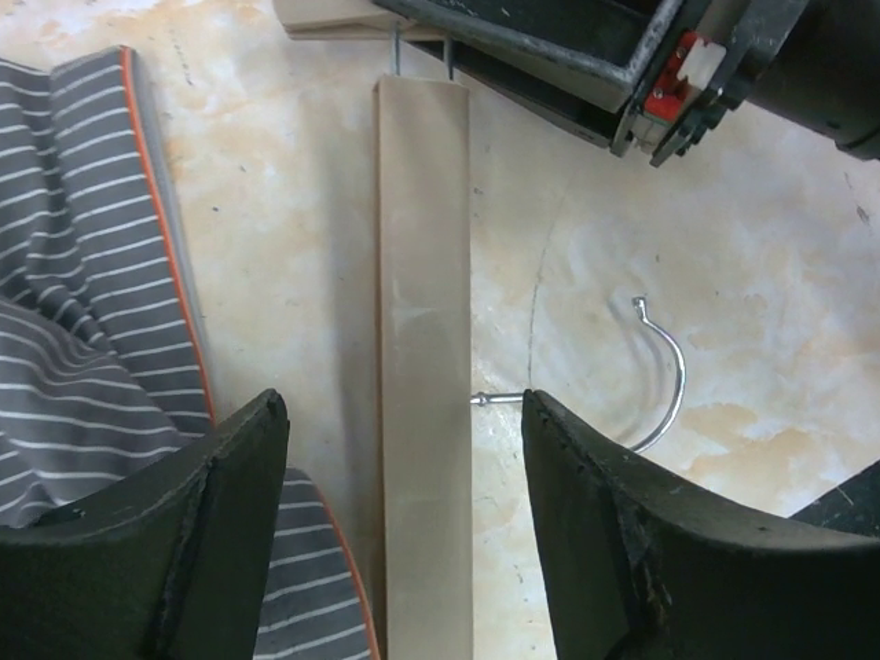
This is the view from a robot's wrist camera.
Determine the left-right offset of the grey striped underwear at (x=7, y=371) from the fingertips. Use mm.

left: 100 millimetres

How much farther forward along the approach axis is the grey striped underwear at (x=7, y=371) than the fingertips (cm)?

approx. 0.6 centimetres

